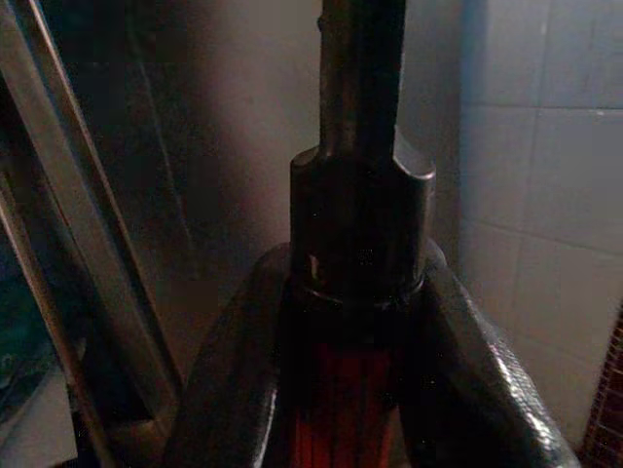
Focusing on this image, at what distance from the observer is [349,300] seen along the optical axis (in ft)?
0.212

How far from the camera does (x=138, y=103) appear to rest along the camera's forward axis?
0.329m

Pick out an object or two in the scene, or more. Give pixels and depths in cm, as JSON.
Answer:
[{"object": "red handle", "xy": [353, 390], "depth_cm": 7.2}]

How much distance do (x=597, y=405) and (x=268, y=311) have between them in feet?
3.192

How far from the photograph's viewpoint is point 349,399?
0.073 metres

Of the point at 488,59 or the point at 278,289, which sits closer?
the point at 278,289

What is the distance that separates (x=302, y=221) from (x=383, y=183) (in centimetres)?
1.4

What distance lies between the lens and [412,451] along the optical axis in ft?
0.210

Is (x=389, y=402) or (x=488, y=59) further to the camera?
(x=488, y=59)

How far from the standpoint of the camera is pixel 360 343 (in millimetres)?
67

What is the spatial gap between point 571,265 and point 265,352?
2.701ft

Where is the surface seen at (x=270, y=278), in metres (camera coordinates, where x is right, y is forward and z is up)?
(-0.008, 0.071, -0.008)

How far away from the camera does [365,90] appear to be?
0.058 metres

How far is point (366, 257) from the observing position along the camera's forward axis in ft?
0.202

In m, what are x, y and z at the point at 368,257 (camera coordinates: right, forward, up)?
(0.008, 0.062, -0.004)

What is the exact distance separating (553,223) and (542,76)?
0.259m

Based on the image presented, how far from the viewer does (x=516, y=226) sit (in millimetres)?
776

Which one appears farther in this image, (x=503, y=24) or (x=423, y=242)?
(x=503, y=24)
